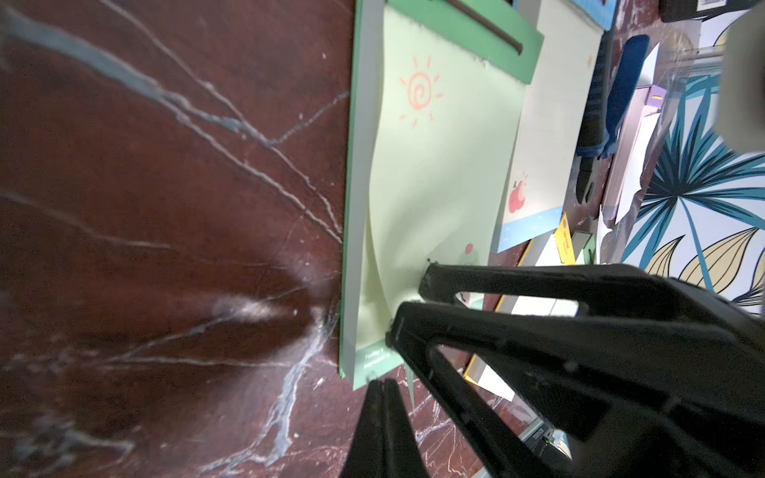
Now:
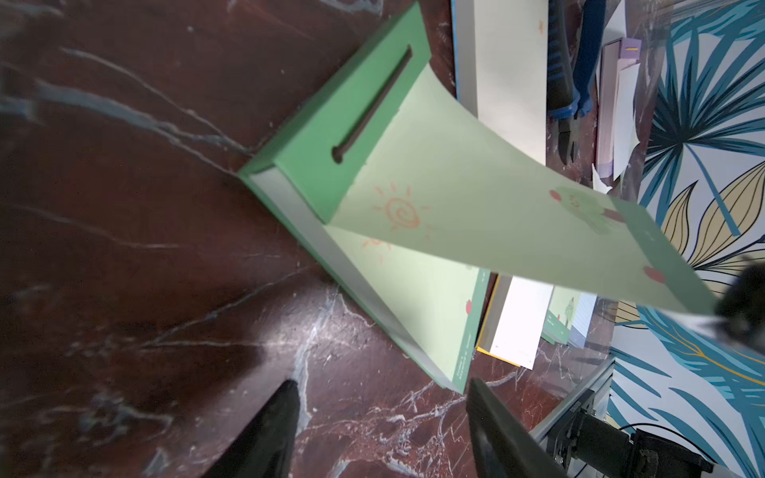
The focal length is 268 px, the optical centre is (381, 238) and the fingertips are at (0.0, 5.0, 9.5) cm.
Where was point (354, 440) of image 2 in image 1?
[331, 466]
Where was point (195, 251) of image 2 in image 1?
[189, 254]
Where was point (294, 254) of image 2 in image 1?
[303, 267]
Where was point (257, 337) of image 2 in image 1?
[246, 356]
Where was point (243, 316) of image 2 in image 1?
[233, 333]
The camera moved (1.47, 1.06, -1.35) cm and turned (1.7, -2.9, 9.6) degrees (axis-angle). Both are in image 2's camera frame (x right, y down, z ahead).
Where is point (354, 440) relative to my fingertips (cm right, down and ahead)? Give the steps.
In image 1: (331, 466)
Lens distortion: small
Without the rotation = (331, 466) rotated by (-1.7, 2.9, -9.6) degrees = (384, 483)
Disparity in y = 483 − 440 = 43 px
Pixels from centre = 483 − 238 = 245 px
Depth = (focal length × move down − pixels from centre × move ahead) ÷ disparity = (268 × 1.06 − 245 × (-1.35)) ÷ 43 = (284.08 − (-330.75)) ÷ 43 = 614.83 ÷ 43 = 14.3 cm
Right of the camera ≈ -1.4 cm
Down from the camera ≈ 10.1 cm
From the fingertips = (right, down, depth) − fingertips = (-1.4, 10.1, 14.3) − (0.0, 5.0, 9.5) = (-1.4, 5.1, 4.8) cm
Between the fingers? no
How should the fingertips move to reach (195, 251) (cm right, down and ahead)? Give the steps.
In image 1: (189, 254)
Lens distortion: small
Without the rotation = (189, 254) rotated by (-1.7, 2.9, -9.6) degrees = (214, 291)
Disparity in y = 291 − 251 = 40 px
Pixels from centre = 291 − 238 = 53 px
Depth = (focal length × move down − pixels from centre × move ahead) ÷ disparity = (268 × 1.06 − 53 × (-1.35)) ÷ 40 = (284.08 − (-71.55)) ÷ 40 = 355.63 ÷ 40 = 8.9 cm
Right of the camera = (x − centre x) × depth ÷ focal length = (195 − 381) × 8.9 ÷ 268 = -6.2 cm
Down from the camera = (y − centre y) × depth ÷ focal length = (251 − 238) × 8.9 ÷ 268 = 0.4 cm
From the fingertips = (right, down, depth) − fingertips = (-6.2, 0.4, 8.9) − (0.0, 5.0, 9.5) = (-6.2, -4.6, -0.6) cm
Between the fingers? no
